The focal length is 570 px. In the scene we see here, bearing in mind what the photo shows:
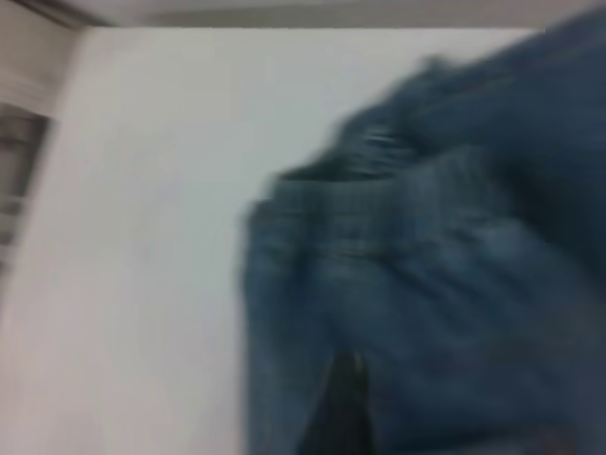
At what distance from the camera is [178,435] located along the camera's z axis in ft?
1.57

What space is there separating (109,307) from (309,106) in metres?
0.32

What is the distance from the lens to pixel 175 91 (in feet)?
1.99

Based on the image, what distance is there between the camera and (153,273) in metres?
0.56

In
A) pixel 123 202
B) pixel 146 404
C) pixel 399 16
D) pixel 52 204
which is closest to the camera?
pixel 399 16

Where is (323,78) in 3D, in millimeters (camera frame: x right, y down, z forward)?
(19, -119, 443)

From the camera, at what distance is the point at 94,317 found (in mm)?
628

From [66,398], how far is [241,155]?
1.132 feet

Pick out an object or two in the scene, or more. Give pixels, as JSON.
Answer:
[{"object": "pants", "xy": [426, 285]}]

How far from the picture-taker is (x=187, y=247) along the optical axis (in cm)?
53.0

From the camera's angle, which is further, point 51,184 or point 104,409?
point 51,184

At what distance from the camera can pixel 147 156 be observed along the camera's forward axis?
622 mm

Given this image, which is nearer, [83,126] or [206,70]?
[206,70]

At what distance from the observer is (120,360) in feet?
1.87

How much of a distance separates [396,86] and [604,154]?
147 mm

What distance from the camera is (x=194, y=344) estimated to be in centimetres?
49.0

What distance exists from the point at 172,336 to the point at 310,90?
0.24 meters

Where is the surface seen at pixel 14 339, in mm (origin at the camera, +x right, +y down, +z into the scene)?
(-377, 142, 773)
